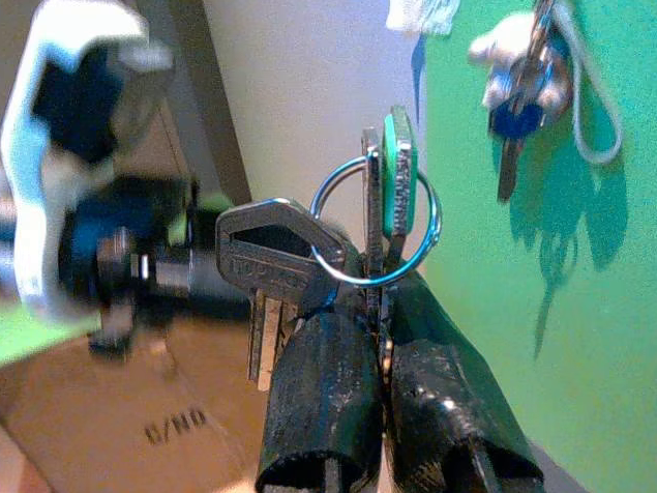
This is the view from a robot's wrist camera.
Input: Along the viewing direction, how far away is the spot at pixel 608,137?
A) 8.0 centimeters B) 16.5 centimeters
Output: B
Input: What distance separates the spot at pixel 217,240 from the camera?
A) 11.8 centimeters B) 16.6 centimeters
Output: A
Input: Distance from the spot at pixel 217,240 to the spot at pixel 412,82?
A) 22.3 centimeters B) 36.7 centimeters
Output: A
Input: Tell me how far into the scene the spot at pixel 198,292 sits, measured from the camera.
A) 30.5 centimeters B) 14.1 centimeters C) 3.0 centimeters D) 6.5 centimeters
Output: B
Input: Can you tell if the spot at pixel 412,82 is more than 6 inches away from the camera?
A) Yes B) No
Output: A
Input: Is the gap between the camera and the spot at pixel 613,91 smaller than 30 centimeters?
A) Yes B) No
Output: A
